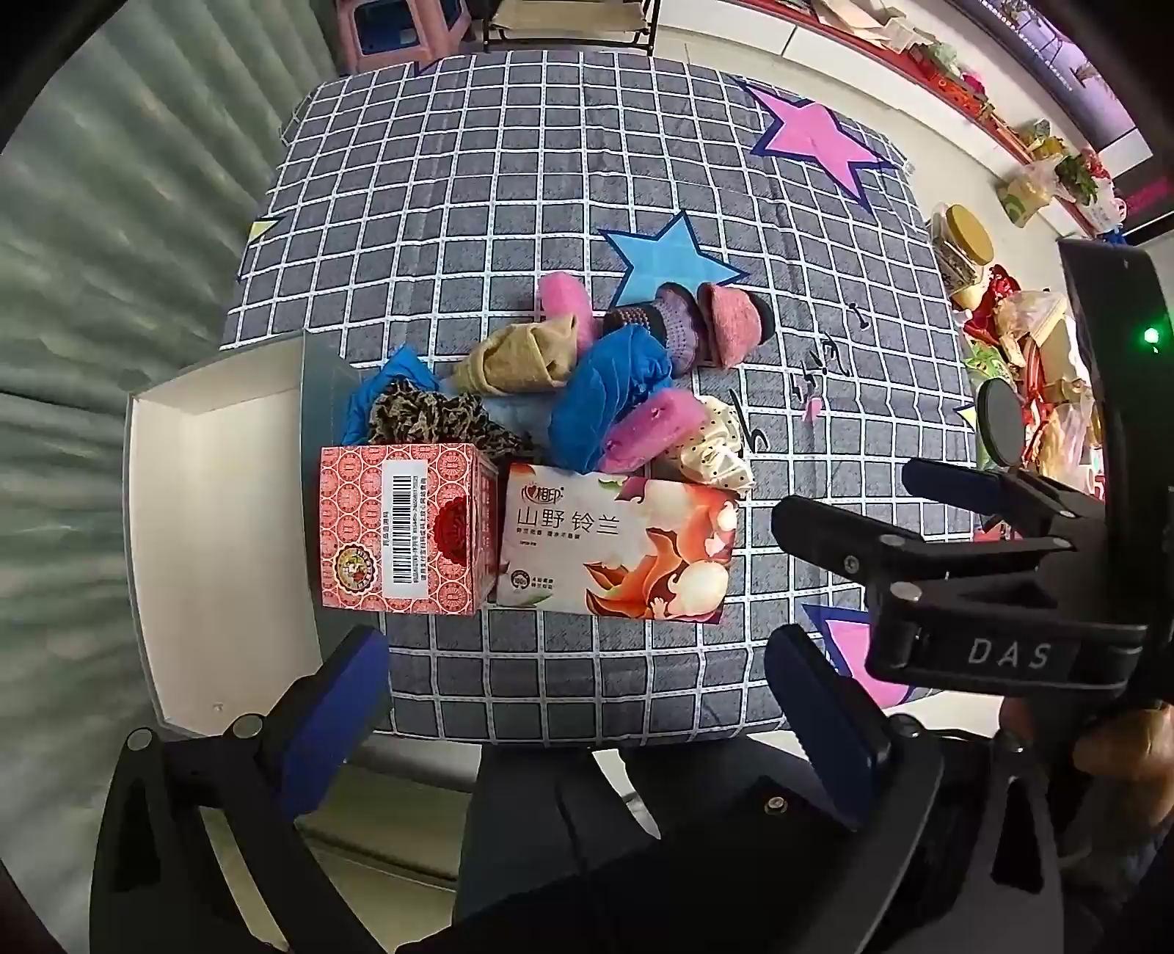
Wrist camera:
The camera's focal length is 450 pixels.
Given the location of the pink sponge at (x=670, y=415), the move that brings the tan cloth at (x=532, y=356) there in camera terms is 8.2 cm right, 3.7 cm down and 0.4 cm back.
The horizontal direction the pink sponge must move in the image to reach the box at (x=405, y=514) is left.
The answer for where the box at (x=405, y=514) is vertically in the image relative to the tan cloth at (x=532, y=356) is down.
